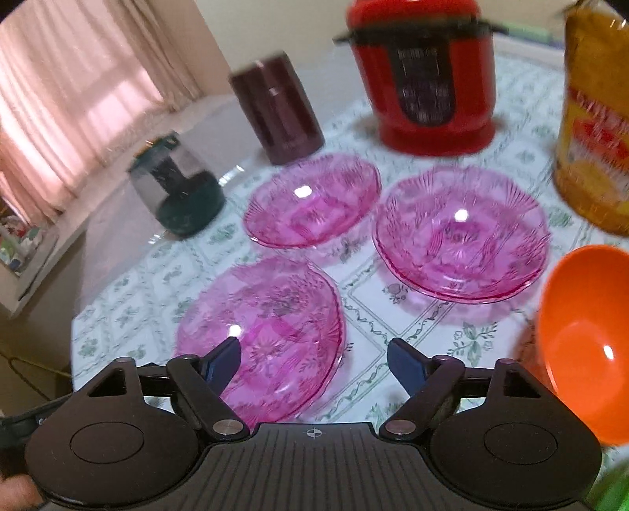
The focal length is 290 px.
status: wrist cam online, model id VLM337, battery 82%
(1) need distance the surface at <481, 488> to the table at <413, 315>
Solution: They're about 22.9 cm apart.
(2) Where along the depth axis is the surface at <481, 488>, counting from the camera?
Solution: 3.5 cm or so.
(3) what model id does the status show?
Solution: VLM337
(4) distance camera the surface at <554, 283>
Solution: Its depth is about 15.3 cm.
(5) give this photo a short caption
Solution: pink glass plates on a patterned tablecloth
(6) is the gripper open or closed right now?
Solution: open
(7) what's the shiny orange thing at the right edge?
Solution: it's an orange bowl.
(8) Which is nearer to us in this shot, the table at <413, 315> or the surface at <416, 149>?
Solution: I'd say the table at <413, 315>.
